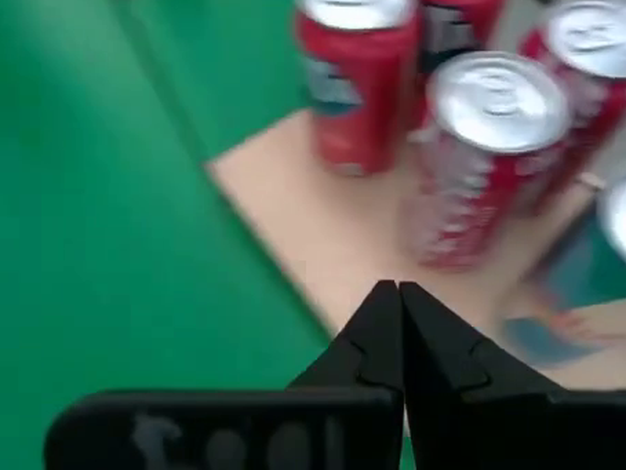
Operator: How wide should I open the fingers to get around the red can near (488,153)?
Robot: Approximately 5.4 cm.
Operator: What is the distance between the camera and the board near (309,210)?
Robot: Approximately 29.3 cm.
